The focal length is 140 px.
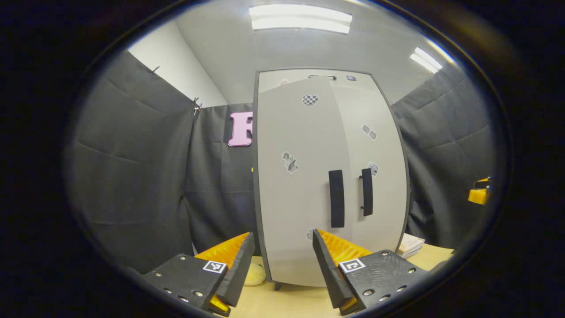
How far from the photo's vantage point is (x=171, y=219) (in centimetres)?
60.6

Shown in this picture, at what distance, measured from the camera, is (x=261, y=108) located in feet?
1.524

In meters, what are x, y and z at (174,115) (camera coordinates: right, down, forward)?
(-0.837, -0.404, 0.803)

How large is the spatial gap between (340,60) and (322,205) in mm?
2516

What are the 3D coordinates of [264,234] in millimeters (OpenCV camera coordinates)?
(-54, 253, 373)

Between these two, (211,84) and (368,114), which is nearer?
(368,114)

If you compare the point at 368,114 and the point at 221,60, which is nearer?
the point at 368,114

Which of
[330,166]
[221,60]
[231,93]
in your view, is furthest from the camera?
[231,93]

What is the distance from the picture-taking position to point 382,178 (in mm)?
391

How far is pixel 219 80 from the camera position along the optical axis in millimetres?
2319

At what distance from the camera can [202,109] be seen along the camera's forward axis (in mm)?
1100

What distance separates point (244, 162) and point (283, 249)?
2.420 feet

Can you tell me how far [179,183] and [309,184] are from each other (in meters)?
0.898

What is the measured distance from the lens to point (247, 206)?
2.865 feet

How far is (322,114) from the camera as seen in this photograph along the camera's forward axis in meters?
0.381

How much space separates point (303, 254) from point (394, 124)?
2.069ft

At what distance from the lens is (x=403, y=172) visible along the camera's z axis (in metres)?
0.380

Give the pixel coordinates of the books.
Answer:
(410, 245)
